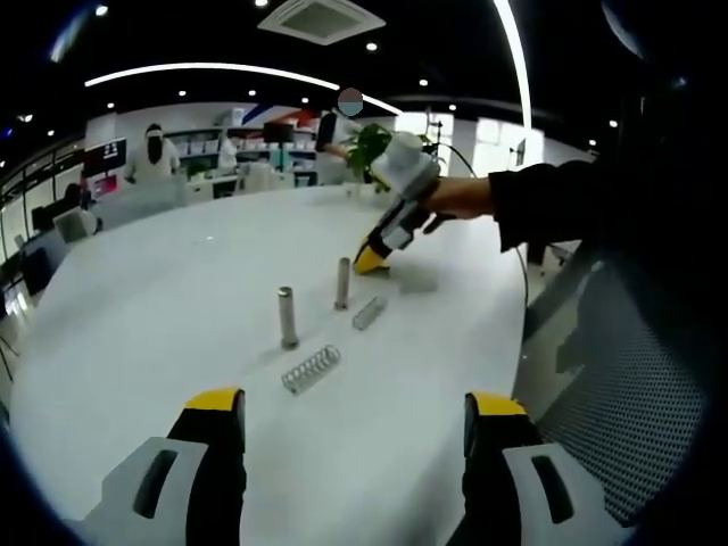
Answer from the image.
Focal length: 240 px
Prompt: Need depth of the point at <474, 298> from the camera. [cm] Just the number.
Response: 32.4

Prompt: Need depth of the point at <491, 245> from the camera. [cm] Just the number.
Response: 60.4

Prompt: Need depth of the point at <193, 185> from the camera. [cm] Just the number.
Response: 210.1

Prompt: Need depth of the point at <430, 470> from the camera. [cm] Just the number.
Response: 11.6

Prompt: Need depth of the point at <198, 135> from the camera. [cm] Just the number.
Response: 309.4

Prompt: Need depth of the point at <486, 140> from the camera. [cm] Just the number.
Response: 380.9

